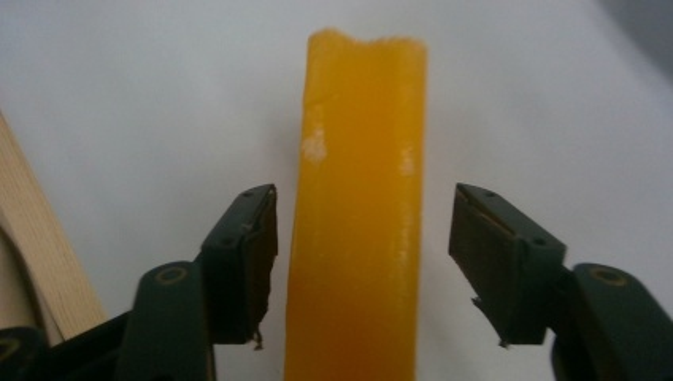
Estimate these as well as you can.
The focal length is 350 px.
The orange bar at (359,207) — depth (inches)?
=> roughly 3.2 inches
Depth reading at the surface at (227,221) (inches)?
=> roughly 3.1 inches
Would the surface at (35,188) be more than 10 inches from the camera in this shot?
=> no
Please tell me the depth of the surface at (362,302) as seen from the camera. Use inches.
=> roughly 3.1 inches
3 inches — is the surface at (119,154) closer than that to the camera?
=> no
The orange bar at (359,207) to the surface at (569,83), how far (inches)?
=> roughly 5.0 inches
